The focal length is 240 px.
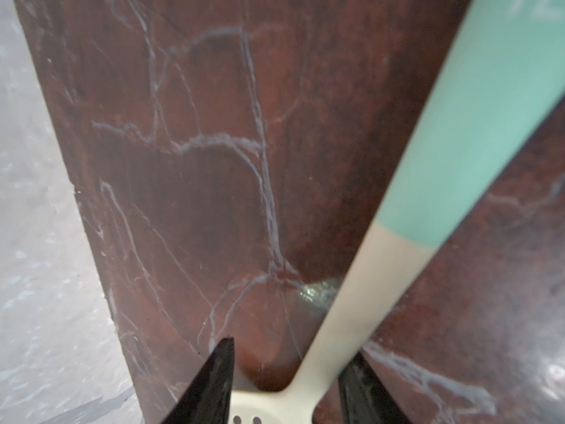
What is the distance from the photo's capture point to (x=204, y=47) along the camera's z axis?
75 mm

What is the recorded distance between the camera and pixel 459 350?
7.3 cm

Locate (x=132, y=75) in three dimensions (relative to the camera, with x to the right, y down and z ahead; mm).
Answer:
(-58, -50, 93)

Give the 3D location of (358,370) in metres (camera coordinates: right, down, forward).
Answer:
(0.024, 0.046, 0.074)

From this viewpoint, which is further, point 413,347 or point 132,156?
point 132,156

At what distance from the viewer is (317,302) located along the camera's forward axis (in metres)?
0.092

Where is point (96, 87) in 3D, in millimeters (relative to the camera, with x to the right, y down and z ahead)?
(-83, -51, 106)

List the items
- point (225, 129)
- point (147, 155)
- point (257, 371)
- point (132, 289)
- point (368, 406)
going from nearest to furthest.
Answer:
1. point (368, 406)
2. point (225, 129)
3. point (147, 155)
4. point (257, 371)
5. point (132, 289)

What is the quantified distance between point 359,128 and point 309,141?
0.57 inches

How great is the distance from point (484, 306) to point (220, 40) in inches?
4.08

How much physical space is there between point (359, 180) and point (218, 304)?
0.096 m

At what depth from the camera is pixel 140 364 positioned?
224 mm

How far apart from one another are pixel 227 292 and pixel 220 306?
0.044 ft

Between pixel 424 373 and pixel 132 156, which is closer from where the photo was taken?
pixel 424 373

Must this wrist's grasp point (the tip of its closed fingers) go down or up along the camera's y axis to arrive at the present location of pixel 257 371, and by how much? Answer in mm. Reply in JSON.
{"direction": "down", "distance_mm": 31}

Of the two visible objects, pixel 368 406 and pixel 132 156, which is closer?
pixel 368 406

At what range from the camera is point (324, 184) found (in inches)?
2.88

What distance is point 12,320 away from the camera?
177mm

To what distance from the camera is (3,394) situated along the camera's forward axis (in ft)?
0.612

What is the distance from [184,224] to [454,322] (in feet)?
0.359

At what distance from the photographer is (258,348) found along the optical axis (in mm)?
123

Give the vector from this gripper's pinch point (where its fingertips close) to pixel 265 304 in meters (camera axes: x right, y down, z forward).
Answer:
(-0.009, -0.012, 0.012)

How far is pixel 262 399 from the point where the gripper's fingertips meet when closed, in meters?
0.056

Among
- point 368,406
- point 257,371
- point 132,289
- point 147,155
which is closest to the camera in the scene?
point 368,406

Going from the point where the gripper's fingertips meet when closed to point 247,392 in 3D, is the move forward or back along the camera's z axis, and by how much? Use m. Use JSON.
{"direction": "forward", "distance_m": 0.044}

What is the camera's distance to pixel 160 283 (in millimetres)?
146
